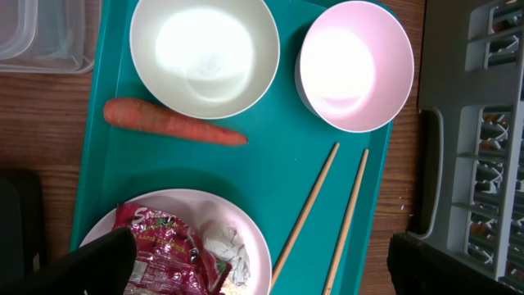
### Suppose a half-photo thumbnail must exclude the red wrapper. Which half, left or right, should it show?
right

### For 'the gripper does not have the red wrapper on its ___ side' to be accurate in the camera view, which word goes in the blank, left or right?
right

